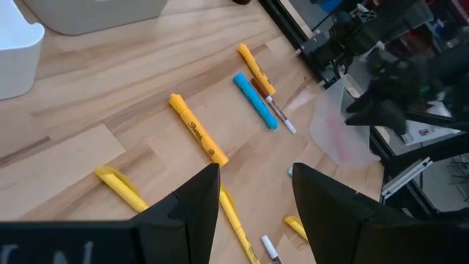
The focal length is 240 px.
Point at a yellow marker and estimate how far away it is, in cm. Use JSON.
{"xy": [215, 153], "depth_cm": 32.8}
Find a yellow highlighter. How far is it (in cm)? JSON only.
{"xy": [227, 202], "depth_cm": 31.2}
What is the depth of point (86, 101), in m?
0.269
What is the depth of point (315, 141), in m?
0.514
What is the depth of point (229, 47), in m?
0.475
